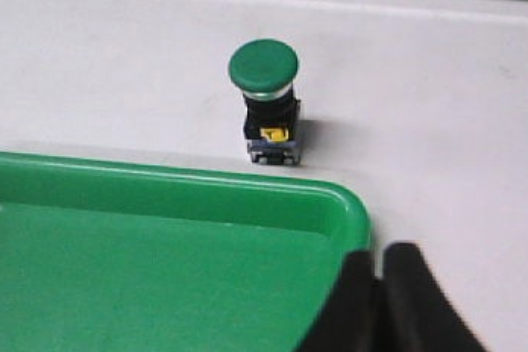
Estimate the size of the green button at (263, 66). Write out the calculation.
Actual size ≈ 3.7 cm
Endpoints: (229, 66), (298, 66)
Apparent size = 298 - 229 = 69 px
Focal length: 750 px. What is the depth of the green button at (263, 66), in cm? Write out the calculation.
Distance = focal length · actual size / apparent size = 750 · 3.7 / 69 = 40.2 cm
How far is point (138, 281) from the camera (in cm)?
40.6
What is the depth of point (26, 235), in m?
0.423
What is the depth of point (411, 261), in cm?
10.7
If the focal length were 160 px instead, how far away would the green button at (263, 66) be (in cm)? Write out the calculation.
Distance = focal length · actual size / apparent size = 160 · 3.7 / 69 = 8.6 cm
